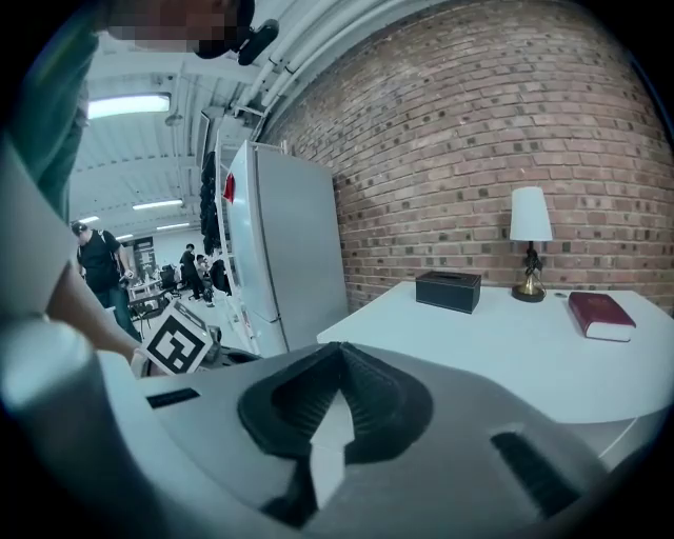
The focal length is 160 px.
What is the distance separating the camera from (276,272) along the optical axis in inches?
26.99

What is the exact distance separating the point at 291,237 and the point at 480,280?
796mm

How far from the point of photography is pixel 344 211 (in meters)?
1.006

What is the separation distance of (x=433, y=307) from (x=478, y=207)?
1.515ft

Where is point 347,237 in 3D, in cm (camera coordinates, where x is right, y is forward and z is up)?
(4.0, 103.9, 18.0)

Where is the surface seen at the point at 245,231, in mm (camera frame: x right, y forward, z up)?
(-434, 654, 153)

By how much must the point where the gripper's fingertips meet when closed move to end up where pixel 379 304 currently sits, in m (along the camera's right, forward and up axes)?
(0.155, 0.480, -0.101)

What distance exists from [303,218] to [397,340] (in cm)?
69.3

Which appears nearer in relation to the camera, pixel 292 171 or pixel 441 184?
pixel 441 184

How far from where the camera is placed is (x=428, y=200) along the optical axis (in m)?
0.657

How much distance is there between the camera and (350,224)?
1002mm

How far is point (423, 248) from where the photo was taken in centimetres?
72.0

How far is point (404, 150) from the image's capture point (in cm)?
66.1

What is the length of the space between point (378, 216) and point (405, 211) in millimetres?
161

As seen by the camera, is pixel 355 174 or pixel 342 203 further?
pixel 342 203

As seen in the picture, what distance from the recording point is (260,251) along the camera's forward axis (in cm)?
62.9

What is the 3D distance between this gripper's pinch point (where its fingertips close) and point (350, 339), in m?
0.326

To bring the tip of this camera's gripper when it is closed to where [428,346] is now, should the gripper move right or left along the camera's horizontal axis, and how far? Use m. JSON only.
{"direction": "right", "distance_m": 0.206}

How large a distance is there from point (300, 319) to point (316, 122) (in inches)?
56.00

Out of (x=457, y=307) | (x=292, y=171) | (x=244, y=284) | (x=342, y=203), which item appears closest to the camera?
(x=457, y=307)

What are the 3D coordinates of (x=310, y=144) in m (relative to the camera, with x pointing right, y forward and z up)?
(-0.250, 1.098, 0.972)

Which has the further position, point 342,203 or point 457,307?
point 342,203

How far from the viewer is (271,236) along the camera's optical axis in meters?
0.662

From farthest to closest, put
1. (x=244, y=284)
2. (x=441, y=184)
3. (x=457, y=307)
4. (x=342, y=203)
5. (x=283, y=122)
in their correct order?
(x=283, y=122) > (x=342, y=203) > (x=244, y=284) > (x=441, y=184) > (x=457, y=307)

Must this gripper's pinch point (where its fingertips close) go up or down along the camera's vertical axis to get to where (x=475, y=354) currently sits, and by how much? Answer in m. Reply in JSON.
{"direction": "down", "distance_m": 0.135}

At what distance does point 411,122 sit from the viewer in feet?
1.946

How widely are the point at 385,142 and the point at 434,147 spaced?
0.870 ft
